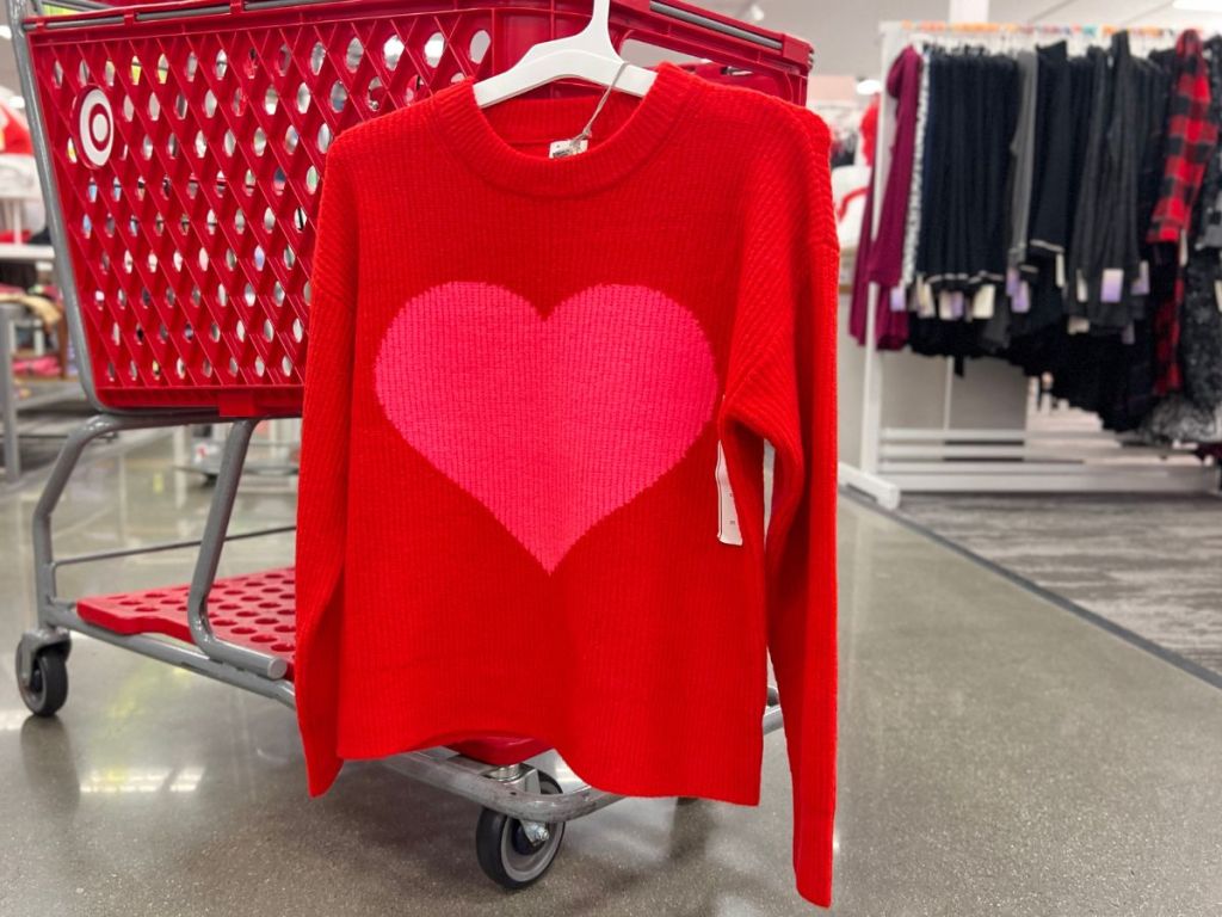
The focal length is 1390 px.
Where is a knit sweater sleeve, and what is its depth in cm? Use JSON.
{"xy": [323, 469], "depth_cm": 120.0}
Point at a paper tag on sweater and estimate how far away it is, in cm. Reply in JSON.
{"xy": [726, 504], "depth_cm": 112.9}
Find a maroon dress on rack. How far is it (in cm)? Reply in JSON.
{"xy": [892, 216], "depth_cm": 326.2}
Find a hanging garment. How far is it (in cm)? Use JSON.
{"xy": [576, 444], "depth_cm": 117.9}
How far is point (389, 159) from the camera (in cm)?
115.9
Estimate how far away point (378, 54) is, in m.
1.242
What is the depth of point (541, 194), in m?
1.143
